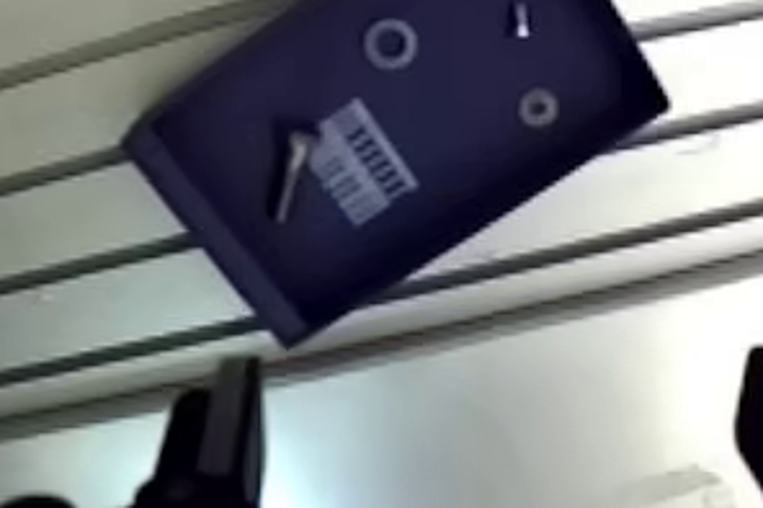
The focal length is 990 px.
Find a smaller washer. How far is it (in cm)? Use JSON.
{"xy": [390, 37], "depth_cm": 42.6}
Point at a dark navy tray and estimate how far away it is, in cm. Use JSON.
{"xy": [454, 65], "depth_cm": 43.2}
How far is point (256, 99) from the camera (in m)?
0.438
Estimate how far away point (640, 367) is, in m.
0.486
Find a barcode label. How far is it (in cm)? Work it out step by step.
Location: (359, 168)
Edges: (325, 119), (386, 205)
Size in the image = √((386 - 325)² + (205 - 119)²) = 105 px
True size ≈ 4.9 cm
Depth = focal length · true size / size in the image = 990 · 4.9 / 105 = 46.2 cm
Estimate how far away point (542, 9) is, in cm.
42.1
